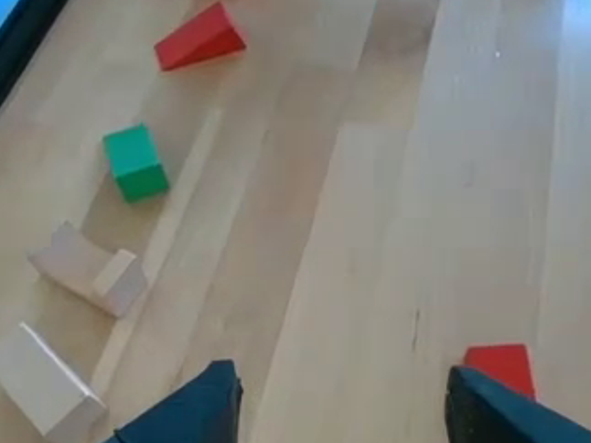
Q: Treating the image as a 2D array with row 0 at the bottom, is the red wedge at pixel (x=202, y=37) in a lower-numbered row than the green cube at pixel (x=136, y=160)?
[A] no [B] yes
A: [A]
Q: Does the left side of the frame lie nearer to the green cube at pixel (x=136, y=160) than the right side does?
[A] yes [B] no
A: [A]
